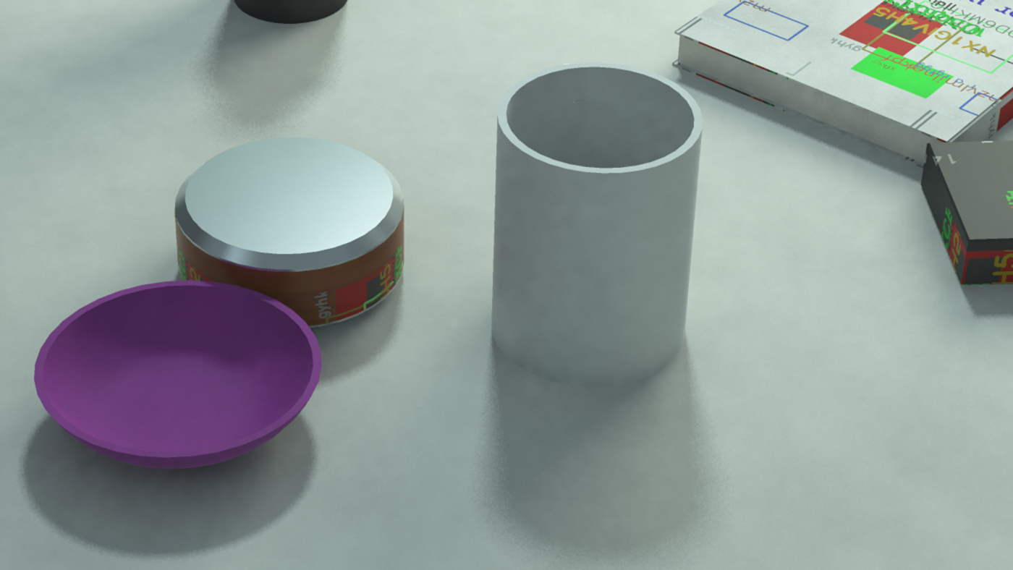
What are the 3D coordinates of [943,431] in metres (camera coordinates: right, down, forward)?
(0.154, 0.052, 0.873)

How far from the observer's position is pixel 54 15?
1.089 m

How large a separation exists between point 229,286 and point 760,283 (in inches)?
7.96

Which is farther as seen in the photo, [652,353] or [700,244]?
[700,244]

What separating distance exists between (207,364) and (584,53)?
0.268 m

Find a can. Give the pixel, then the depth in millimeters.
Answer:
(294, 226), 903 millimeters

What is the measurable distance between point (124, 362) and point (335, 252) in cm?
8.5

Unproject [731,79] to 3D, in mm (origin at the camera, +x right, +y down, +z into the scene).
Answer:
(96, -87, 1054)

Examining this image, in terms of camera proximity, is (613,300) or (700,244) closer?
(613,300)

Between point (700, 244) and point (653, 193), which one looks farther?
point (700, 244)

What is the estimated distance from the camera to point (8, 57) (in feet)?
3.476

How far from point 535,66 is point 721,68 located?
7.9 cm

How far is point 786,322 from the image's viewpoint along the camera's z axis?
92.2cm

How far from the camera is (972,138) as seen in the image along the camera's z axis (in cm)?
101.2

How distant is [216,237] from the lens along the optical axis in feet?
2.940

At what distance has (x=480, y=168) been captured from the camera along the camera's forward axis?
1.000 m

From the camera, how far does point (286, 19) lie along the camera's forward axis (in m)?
1.087

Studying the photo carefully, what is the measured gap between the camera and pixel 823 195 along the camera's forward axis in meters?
0.991
